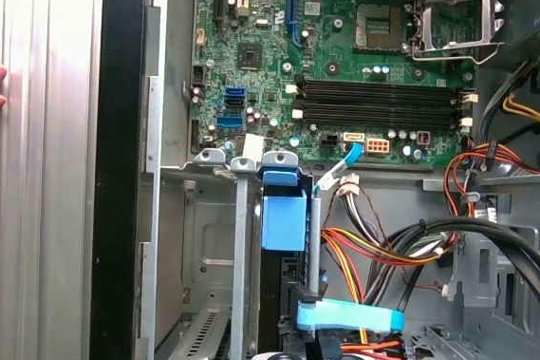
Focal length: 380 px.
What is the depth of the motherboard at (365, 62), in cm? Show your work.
True span ≈ 24.4 cm
Edges: (193, 51), (474, 69)
Span in the image = sqrt((474 - 193)^2 + (69 - 51)^2) = 282 px
Distance from the camera = focal length * true span / span in the image = 380 * 24.4 / 282 = 32.9 cm
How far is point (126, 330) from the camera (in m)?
0.17
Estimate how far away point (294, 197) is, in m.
0.19
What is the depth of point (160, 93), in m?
0.17
